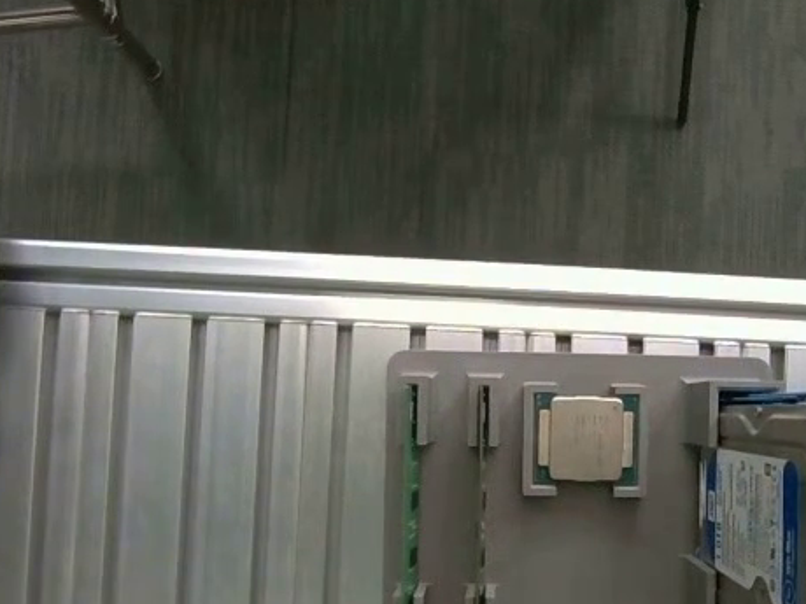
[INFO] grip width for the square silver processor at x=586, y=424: 4cm.
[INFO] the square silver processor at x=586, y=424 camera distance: 36cm.
